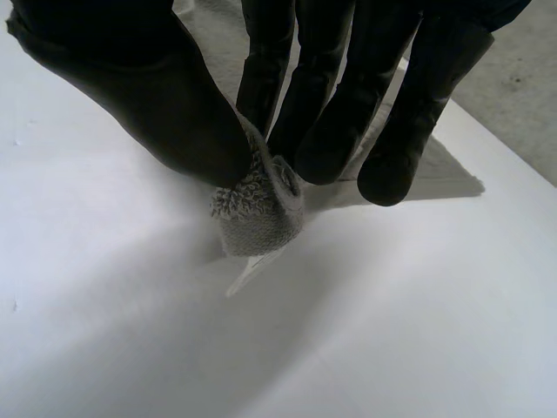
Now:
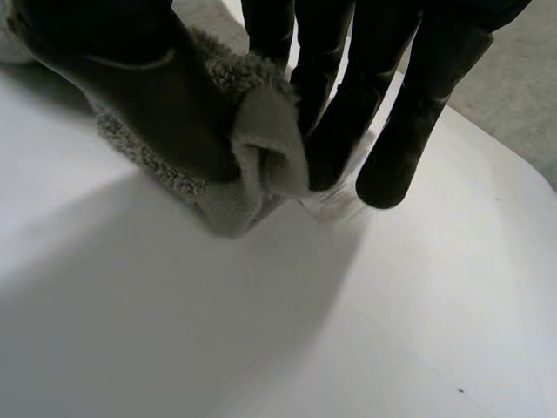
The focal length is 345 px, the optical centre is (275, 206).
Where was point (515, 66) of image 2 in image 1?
out of view
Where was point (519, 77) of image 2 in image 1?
out of view
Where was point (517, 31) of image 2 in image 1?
out of view
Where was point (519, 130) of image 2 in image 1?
out of view
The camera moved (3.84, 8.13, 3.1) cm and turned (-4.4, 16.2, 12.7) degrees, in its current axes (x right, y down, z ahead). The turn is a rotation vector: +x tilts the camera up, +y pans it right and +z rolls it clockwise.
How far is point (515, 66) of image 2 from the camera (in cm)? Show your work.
In image 1: out of view, so can't triangulate
Depth by eye ≈ 51.4 cm
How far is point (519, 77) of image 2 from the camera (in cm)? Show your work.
In image 1: out of view, so can't triangulate
Depth by eye ≈ 51.8 cm
